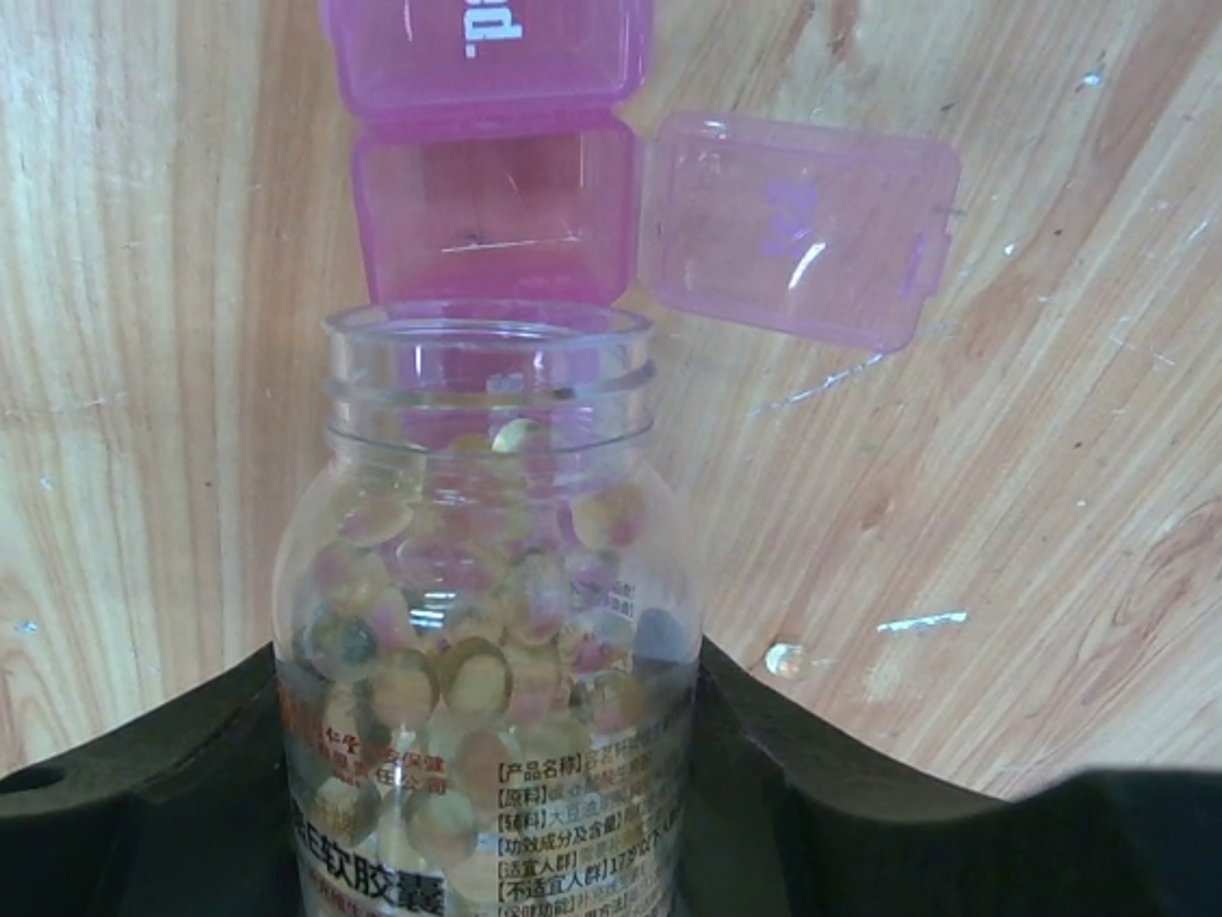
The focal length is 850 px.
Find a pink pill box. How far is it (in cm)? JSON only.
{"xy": [501, 178], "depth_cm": 13.2}
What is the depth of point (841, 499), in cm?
19.1
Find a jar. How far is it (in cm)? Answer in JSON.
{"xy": [486, 627], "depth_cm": 8.3}
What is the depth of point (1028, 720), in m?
0.27
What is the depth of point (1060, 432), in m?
0.19
